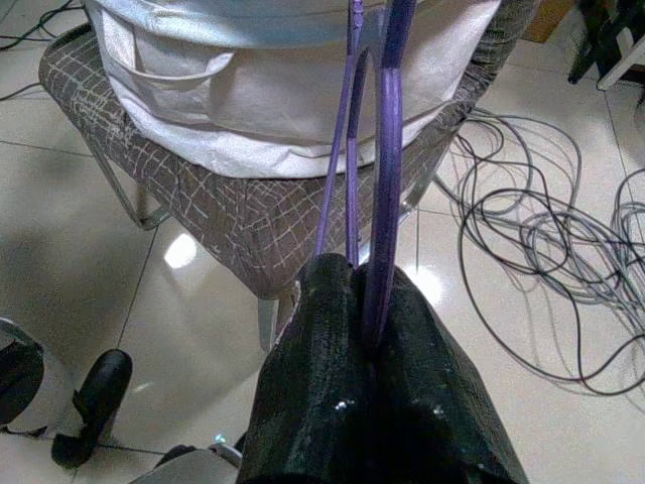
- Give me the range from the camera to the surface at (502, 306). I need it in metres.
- 0.844 m
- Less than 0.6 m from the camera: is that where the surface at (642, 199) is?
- Nope
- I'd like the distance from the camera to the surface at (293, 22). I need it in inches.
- 10.1 in
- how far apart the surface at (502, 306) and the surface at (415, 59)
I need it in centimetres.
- 65.0 cm
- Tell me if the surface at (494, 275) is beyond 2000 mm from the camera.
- Nope
